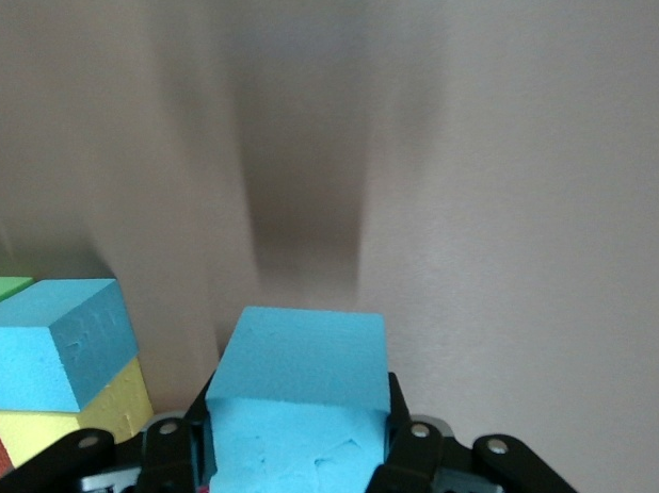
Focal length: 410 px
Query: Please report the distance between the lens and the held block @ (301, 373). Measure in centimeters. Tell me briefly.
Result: Looking through the camera, the held block @ (301, 373) is about 13 cm away.
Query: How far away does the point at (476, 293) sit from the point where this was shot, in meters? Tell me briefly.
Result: The z-distance from the camera to the point at (476, 293) is 0.24 m.
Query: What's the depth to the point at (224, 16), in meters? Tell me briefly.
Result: The distance between the lens and the point at (224, 16) is 0.21 m.
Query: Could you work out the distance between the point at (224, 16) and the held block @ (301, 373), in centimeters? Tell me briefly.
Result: The held block @ (301, 373) lies at a distance from the point at (224, 16) of about 18 cm.
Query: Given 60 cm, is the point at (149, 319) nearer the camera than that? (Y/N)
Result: Y.
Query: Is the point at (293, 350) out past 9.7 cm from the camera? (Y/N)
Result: Y.
